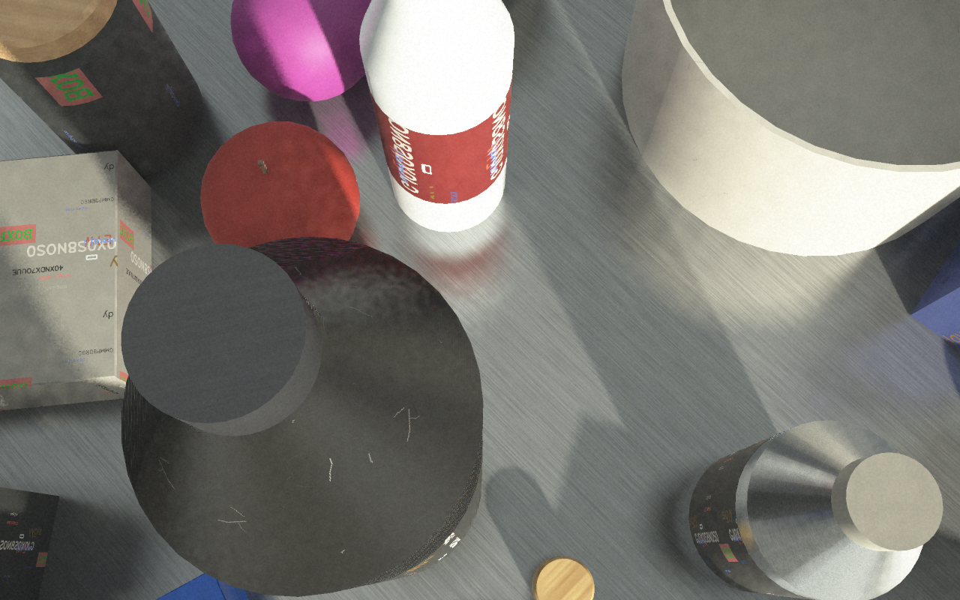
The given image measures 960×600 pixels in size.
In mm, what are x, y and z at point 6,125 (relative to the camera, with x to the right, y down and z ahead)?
(-255, -94, 502)

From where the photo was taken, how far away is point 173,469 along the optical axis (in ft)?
0.625

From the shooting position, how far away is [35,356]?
1.372ft

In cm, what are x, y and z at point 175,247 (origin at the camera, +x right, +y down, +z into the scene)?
(-15.7, -2.7, 48.3)

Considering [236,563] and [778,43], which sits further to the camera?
[778,43]

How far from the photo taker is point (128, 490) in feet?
1.477

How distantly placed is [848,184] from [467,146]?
160 mm

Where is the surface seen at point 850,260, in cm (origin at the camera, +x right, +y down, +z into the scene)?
(19.1, -2.0, 48.1)

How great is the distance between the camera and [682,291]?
47.7 cm

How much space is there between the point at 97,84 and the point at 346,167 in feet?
0.372

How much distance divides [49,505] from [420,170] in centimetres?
23.5

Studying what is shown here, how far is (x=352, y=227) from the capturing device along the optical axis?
17.73 inches

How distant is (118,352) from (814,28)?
1.308ft

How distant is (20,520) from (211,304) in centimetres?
32.0

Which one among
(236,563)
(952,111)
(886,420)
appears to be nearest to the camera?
(236,563)

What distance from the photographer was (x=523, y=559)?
0.442 metres

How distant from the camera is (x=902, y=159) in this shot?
19.38 inches

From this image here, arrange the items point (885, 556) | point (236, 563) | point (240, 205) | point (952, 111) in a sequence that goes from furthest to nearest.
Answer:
1. point (952, 111)
2. point (240, 205)
3. point (885, 556)
4. point (236, 563)

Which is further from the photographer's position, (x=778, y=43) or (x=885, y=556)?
(x=778, y=43)

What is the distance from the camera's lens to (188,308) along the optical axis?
6.01 inches

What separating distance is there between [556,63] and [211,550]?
37.1 cm

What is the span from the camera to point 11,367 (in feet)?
1.368

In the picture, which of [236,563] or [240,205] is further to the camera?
[240,205]
